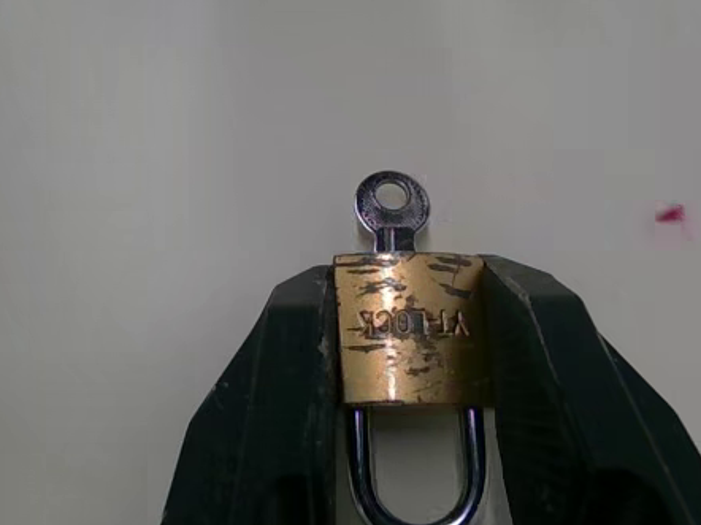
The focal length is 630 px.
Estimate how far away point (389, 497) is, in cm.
9.4
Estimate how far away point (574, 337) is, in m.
0.073
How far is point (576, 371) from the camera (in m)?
0.068
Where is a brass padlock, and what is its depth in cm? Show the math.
Position in the image: (411, 313)
Edges: (413, 252), (413, 403)
Apparent span = 403 - 252 = 151 px
True span ~ 2.2 cm
Distance = focal length * true span / apparent span = 630 * 2.2 / 151 = 9.2 cm
